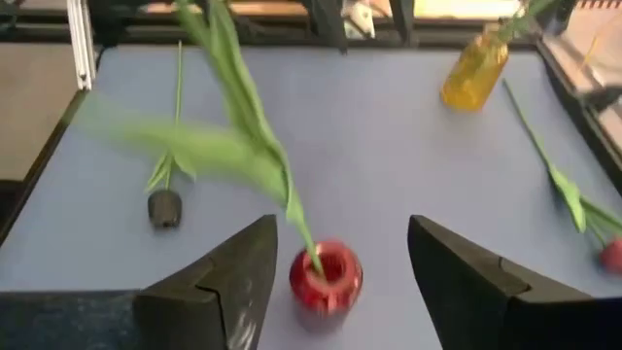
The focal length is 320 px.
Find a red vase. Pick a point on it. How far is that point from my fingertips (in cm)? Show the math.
Where the fingertips would meet: pixel (345, 231), depth ≈ 10.9 cm
Red vase: pixel (325, 297), depth ≈ 19.7 cm
Forward = object depth − fingertip depth = 19.7 − 10.9 = 8.8 cm
Right of the fingertips ≈ -0.4 cm
Down from the fingertips ≈ 5.7 cm
Total distance = √(forward² + right² + down²) = √(8.8² + (-0.4)² + 5.7²) = 10.5 cm
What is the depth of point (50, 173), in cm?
38.5
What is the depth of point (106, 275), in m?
0.32
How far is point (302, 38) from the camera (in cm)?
52.8
